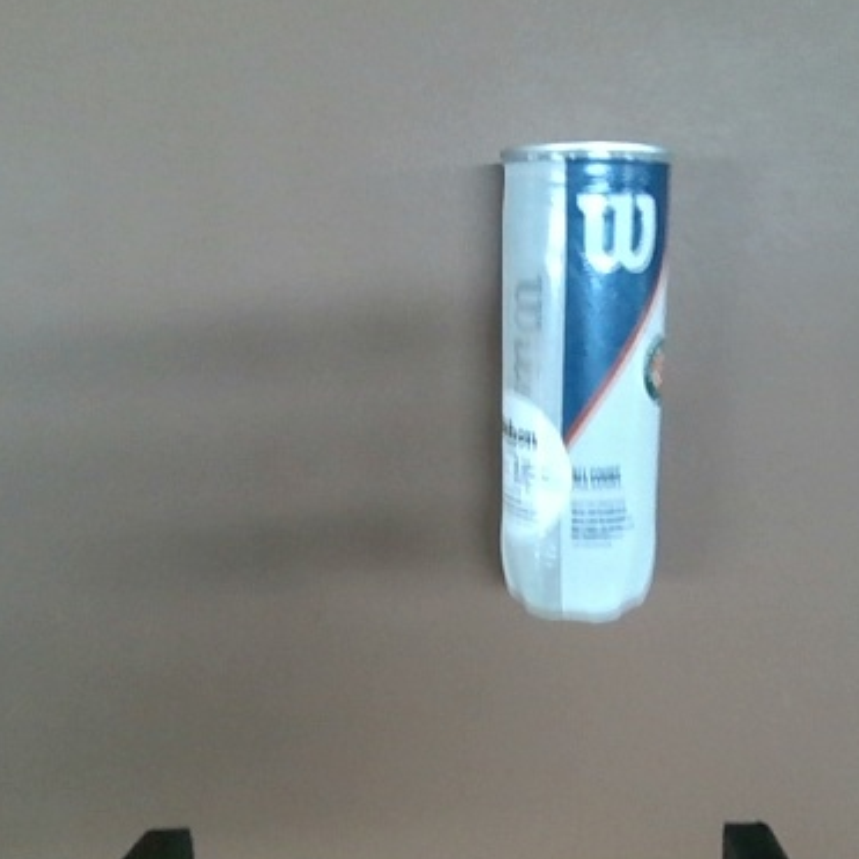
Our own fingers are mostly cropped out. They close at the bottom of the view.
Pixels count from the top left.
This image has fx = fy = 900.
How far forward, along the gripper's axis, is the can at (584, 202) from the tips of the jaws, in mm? Roughly 213 millimeters.
